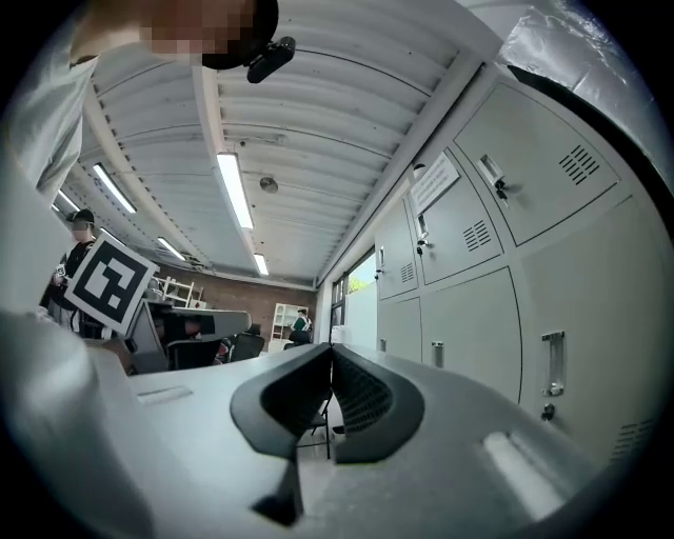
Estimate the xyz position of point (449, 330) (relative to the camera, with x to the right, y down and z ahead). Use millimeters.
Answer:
(305, 169, 352)

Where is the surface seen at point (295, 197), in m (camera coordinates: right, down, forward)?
(-0.530, -0.945, 2.039)

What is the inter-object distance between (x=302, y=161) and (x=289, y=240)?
69.68 inches

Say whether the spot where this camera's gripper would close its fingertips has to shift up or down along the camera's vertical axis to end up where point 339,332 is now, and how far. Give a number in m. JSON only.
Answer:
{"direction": "down", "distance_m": 0.673}

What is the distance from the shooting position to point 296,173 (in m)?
1.676

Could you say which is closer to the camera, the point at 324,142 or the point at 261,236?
the point at 324,142

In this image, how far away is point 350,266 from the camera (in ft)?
11.090

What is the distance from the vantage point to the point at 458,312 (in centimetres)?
33.6

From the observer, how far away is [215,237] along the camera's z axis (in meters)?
3.000

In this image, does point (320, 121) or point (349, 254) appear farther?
point (349, 254)

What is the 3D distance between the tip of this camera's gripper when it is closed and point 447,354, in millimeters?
421

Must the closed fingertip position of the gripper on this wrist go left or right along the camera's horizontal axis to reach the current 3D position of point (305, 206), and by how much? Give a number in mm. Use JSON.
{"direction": "left", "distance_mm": 402}

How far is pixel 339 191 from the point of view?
1.906 meters

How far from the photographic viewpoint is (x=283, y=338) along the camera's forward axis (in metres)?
4.256

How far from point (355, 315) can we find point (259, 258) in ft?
7.373

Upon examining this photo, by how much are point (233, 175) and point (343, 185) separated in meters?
1.240

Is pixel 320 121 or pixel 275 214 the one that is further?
pixel 275 214

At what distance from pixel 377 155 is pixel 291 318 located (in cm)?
439.0

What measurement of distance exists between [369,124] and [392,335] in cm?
164.8

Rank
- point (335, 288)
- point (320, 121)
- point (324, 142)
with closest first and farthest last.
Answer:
1. point (320, 121)
2. point (324, 142)
3. point (335, 288)

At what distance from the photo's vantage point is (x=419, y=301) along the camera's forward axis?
48.5cm

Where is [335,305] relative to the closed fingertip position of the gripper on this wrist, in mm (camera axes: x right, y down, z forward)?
(38, 962, 3904)

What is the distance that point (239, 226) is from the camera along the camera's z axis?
92.12 inches

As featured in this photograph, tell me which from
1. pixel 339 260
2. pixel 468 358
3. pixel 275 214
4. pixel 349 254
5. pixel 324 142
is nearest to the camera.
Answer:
pixel 468 358

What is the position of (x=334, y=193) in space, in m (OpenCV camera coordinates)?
(0.002, -0.948, 1.946)

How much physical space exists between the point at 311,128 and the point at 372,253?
6.394 ft

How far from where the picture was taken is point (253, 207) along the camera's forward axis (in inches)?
87.90
